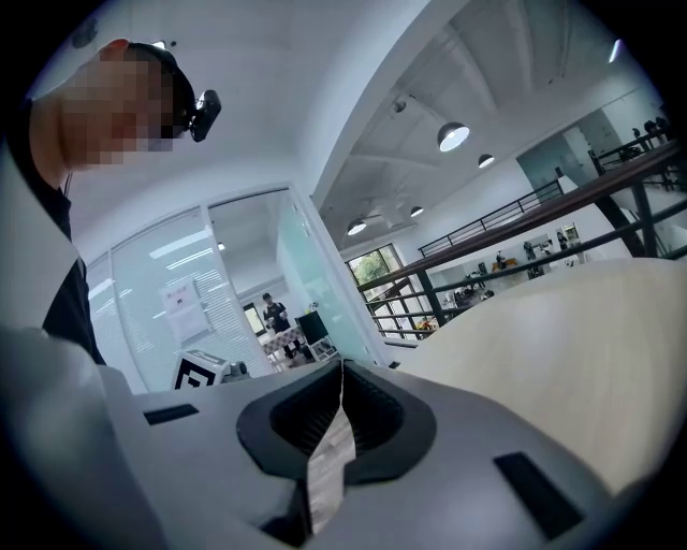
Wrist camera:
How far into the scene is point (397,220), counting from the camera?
Depth: 4.496 meters.

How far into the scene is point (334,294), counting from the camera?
Depth: 1.747 meters.

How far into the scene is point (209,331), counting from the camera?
Depth: 1.045 meters.

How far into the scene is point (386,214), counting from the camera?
Depth: 4.392 meters.

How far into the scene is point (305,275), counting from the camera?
Depth: 2.205 meters.

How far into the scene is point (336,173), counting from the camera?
Depth: 1.512 meters.

